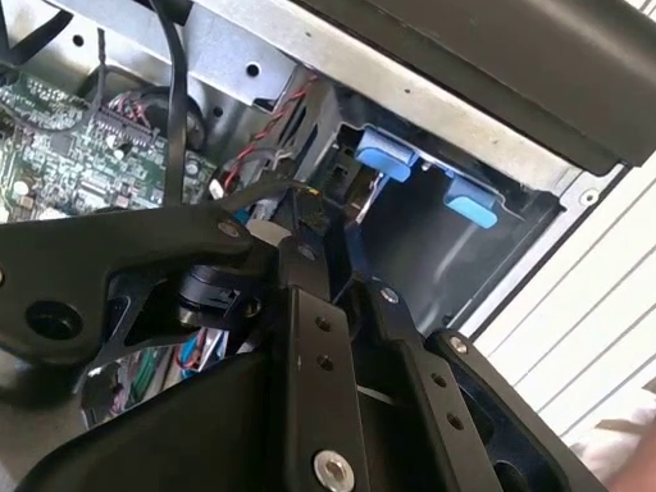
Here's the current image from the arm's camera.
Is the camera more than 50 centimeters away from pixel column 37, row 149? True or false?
false
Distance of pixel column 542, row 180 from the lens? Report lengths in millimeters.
Pixel column 542, row 180 sits about 141 millimeters away.
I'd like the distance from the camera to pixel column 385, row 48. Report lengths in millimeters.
It's roughly 122 millimeters from the lens.
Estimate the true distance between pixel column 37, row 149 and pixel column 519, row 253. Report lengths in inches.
I get 10.3 inches.
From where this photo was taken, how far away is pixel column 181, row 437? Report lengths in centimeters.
I'd estimate 6.6 centimeters.
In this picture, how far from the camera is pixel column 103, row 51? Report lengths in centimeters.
Roughly 25.3 centimeters.
